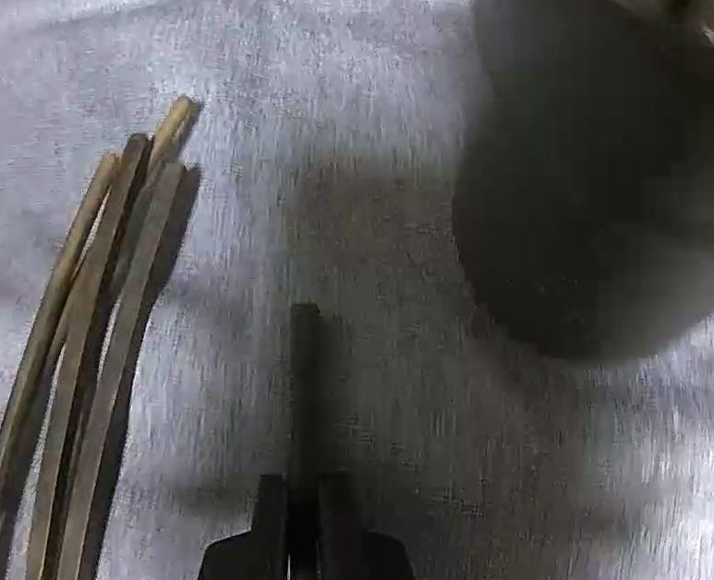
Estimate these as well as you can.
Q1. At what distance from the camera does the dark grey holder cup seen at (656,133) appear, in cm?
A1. Around 5.6 cm.

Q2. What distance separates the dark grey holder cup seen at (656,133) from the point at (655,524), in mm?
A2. Around 101 mm.

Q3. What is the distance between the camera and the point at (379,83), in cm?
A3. Around 16.6 cm.

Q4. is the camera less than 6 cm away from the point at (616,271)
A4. No.

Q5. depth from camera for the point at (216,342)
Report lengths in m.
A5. Around 0.138 m.

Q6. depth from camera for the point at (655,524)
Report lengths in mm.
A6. Around 115 mm.

